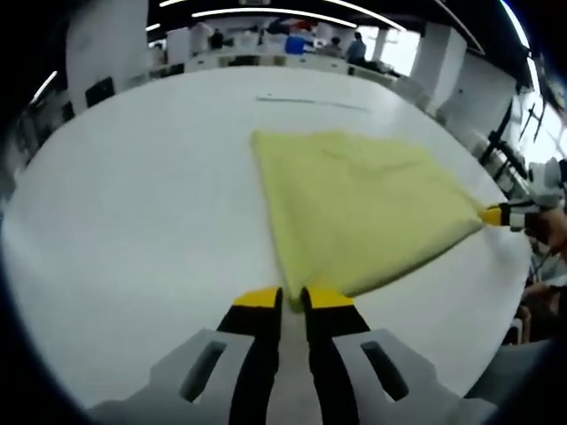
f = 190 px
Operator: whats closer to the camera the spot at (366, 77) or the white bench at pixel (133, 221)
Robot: white bench at pixel (133, 221)
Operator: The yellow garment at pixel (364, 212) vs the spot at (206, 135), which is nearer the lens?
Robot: yellow garment at pixel (364, 212)
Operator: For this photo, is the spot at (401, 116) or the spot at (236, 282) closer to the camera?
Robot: spot at (236, 282)
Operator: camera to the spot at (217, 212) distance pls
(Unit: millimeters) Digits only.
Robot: 158
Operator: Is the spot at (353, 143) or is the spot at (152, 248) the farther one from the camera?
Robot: spot at (353, 143)
